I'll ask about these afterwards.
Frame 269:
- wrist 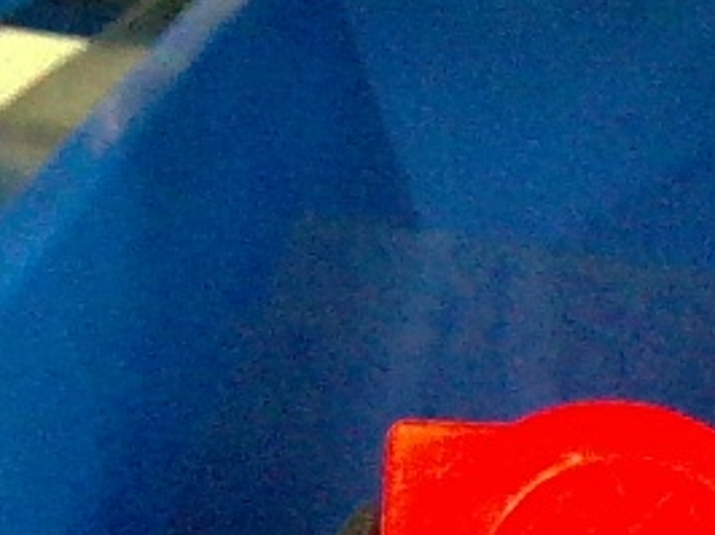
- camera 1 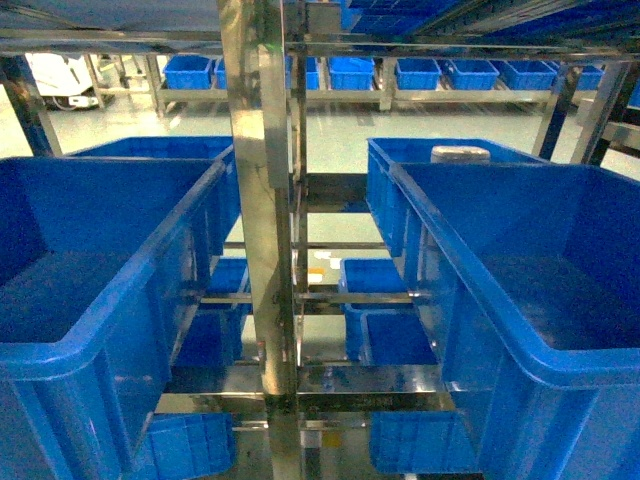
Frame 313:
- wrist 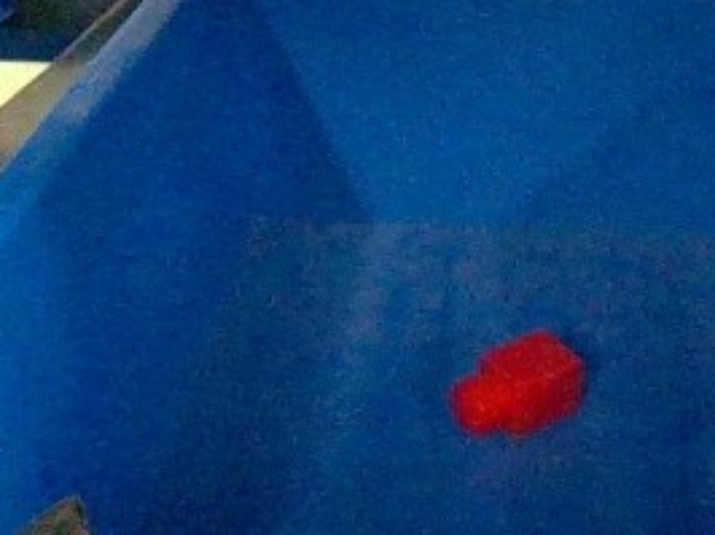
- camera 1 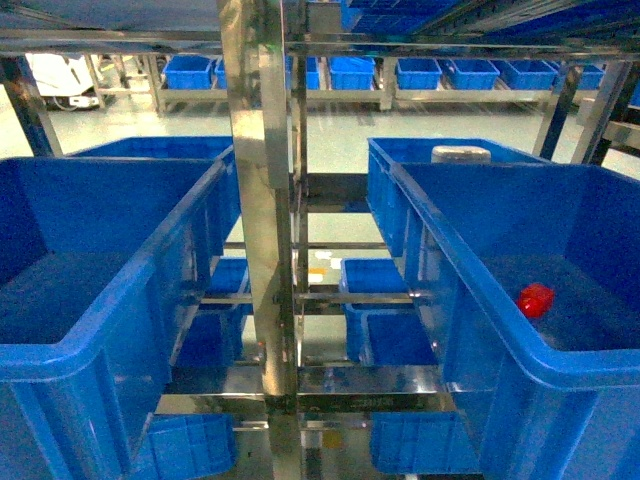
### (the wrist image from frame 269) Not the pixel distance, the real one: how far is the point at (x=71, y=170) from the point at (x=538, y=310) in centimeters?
33.2cm.

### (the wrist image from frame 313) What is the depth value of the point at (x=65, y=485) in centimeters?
37.5cm.

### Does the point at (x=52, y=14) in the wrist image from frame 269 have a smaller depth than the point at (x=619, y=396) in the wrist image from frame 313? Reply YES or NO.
NO.

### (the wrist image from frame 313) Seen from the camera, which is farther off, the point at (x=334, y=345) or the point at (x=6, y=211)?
The point at (x=334, y=345).

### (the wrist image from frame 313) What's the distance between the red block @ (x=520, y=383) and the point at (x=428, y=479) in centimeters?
6.1cm.

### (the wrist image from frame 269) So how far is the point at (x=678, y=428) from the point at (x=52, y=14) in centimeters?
106.2cm.

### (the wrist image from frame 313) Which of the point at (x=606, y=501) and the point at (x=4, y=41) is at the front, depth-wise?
The point at (x=606, y=501).

